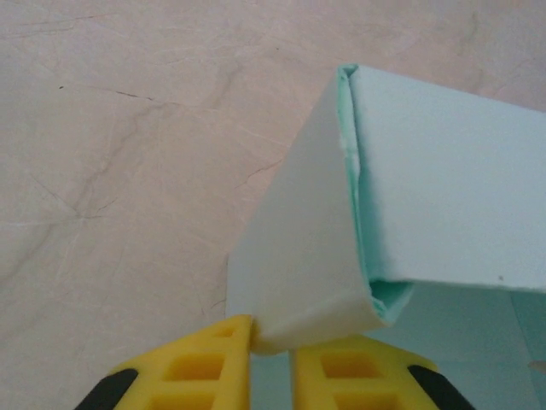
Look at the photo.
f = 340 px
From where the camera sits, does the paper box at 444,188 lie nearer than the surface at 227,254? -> Yes.
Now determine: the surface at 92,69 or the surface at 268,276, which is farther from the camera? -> The surface at 92,69.
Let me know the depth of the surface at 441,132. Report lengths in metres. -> About 0.064 meters.
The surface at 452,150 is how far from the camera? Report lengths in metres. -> About 0.062 meters.
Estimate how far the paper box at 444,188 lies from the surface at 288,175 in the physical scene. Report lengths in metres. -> About 0.034 meters.
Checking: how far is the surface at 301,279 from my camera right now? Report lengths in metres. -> About 0.065 meters.
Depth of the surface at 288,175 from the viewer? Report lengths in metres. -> About 0.080 meters.
